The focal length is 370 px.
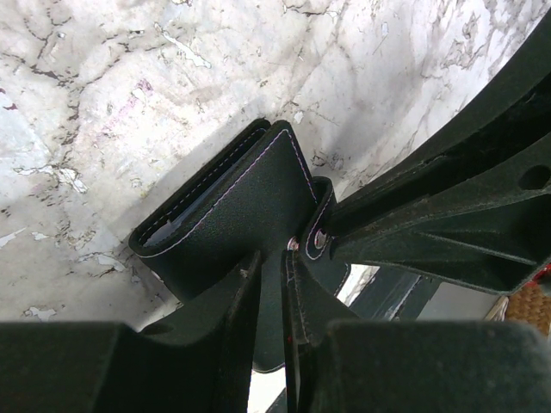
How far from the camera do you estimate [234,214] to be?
138mm

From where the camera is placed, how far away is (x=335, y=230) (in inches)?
6.72

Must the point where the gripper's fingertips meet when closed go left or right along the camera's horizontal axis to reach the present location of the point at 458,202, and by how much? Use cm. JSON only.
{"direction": "right", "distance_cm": 6.7}

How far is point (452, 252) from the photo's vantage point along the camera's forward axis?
158 millimetres

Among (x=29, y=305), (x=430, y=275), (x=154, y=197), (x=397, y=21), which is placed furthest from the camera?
(x=397, y=21)

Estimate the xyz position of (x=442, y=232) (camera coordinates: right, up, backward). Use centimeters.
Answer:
(6.6, -1.0, -14.5)

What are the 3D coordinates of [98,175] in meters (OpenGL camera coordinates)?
(-0.054, 0.010, -0.117)

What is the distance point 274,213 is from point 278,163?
0.021 m

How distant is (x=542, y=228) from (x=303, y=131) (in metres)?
0.107

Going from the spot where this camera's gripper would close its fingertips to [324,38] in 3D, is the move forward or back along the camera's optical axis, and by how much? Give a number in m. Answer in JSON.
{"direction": "forward", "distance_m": 0.025}

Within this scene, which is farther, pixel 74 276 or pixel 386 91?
pixel 386 91

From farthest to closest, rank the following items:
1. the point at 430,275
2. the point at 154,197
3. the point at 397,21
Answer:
the point at 397,21
the point at 430,275
the point at 154,197

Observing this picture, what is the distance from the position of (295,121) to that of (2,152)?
11.3cm

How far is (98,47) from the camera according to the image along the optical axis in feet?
0.354

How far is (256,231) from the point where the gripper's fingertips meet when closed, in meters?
0.012

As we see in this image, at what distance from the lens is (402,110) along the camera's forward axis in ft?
0.809

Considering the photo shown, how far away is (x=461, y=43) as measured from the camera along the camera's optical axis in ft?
0.940

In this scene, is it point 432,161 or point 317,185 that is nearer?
point 432,161

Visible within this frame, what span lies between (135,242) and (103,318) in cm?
3.0

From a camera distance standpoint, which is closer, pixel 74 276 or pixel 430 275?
pixel 74 276

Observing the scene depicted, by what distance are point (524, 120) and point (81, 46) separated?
5.88 inches

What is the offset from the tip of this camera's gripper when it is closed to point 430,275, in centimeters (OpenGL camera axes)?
(7.0, -1.0, -1.1)

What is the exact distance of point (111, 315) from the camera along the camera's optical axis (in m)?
0.132

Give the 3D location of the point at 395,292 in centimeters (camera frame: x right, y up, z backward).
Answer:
(10.4, -7.5, -31.7)

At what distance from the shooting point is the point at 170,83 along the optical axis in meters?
0.126

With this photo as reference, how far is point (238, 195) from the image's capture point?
13.8 cm

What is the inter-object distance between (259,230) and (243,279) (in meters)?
0.045
